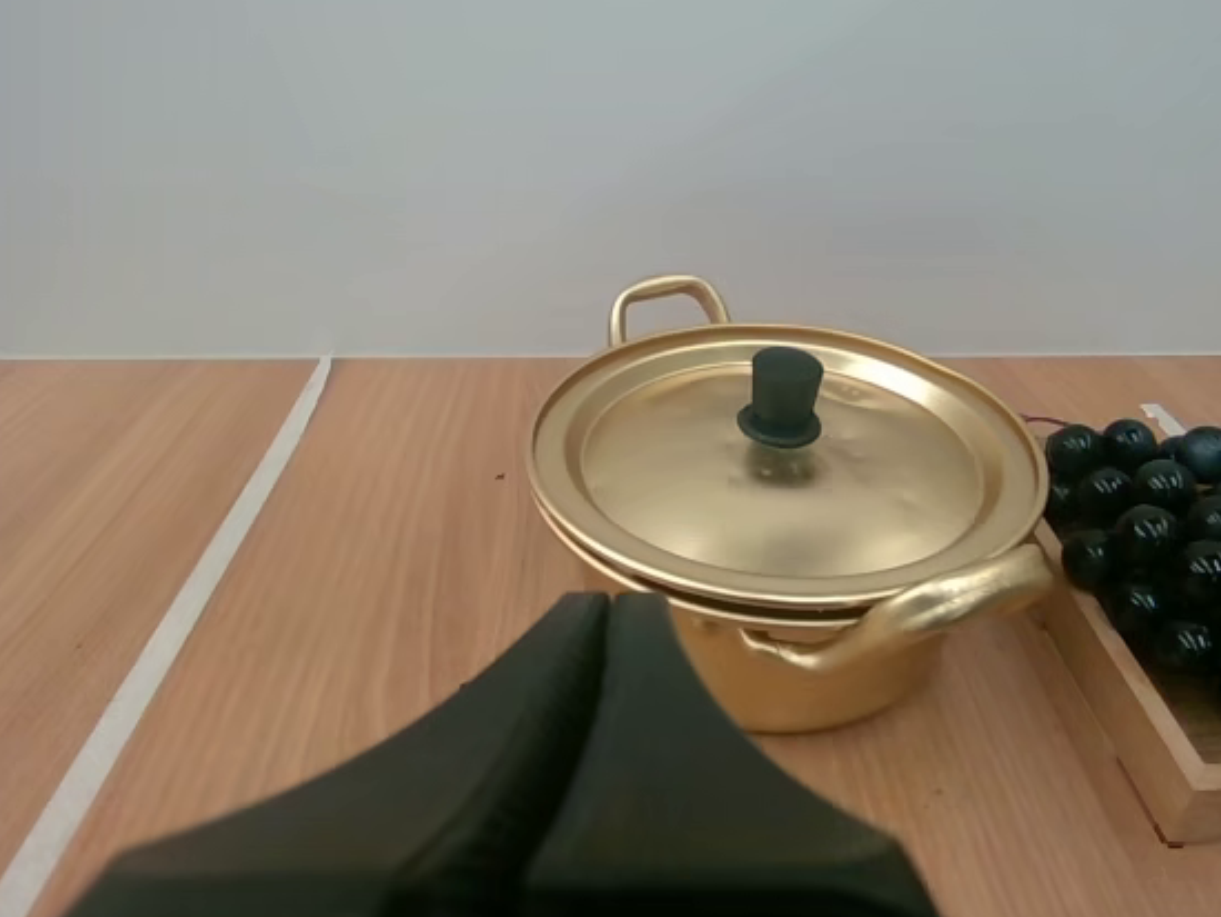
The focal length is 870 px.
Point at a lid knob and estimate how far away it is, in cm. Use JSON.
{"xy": [786, 374], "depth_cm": 27.4}
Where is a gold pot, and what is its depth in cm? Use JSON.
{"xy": [826, 496], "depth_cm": 26.2}
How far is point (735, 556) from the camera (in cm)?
24.0
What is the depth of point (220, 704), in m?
0.28
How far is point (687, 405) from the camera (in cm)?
30.8
